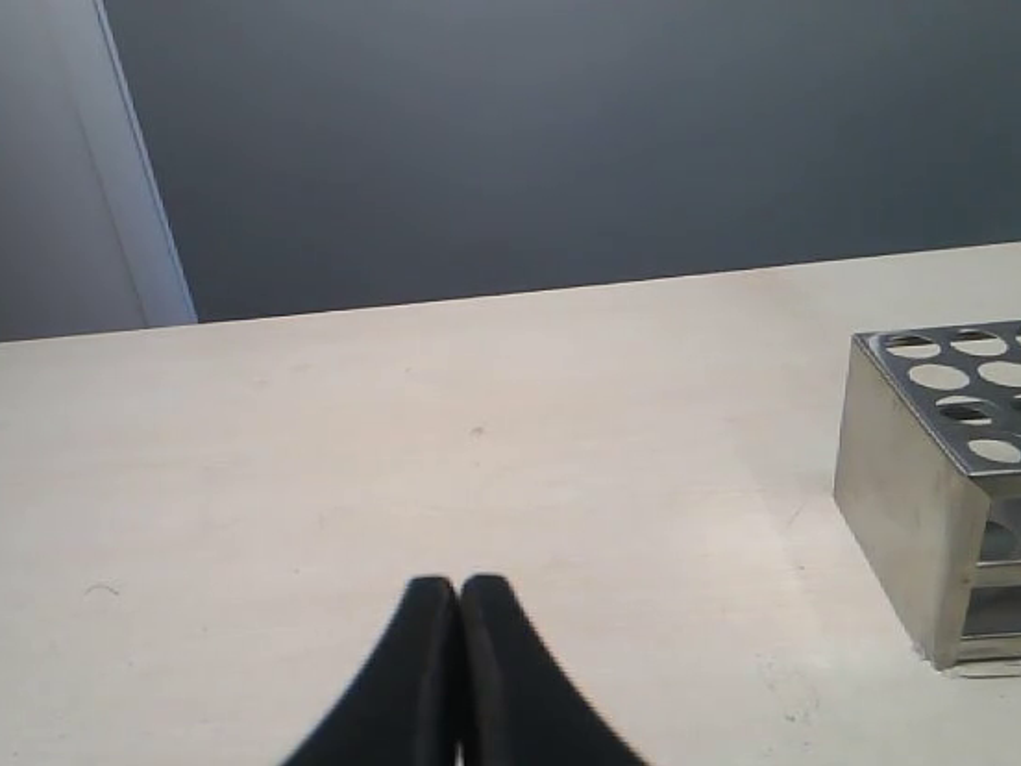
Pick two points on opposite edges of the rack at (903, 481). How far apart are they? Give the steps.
True size ≈ 14.7 cm
Edges: (937, 328), (937, 668)
Size in pixels = 668 - 328 = 340 px
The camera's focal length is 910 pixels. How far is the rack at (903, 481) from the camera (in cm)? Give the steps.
Depth = focal length × true size / size in pixels = 910 × 14.7 / 340 = 39.3 cm
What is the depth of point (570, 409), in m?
0.55
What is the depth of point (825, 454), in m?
0.48
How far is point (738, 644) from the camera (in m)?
0.37
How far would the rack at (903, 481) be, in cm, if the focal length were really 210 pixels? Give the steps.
Depth = focal length × true size / size in pixels = 210 × 14.7 / 340 = 9.1 cm
